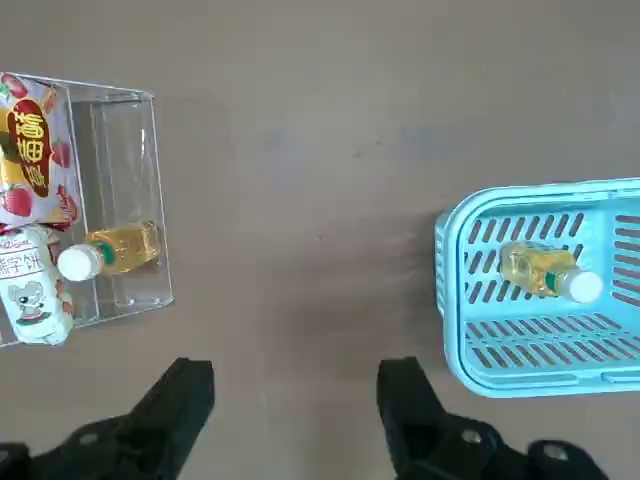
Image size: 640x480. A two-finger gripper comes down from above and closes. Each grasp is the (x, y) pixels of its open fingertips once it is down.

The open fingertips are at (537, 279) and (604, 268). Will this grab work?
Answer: Yes

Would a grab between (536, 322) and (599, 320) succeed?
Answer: No

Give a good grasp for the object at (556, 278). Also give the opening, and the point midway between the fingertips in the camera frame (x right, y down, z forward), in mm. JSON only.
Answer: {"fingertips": [[559, 304], [582, 259]], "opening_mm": 59, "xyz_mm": [294, 45, 455]}

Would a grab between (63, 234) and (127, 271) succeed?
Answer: Yes

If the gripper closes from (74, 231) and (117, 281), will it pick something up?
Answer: Yes

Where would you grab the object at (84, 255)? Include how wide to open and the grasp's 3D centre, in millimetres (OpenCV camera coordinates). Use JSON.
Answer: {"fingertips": [[93, 228], [93, 287]], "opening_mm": 72, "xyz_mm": [-275, 17, 459]}

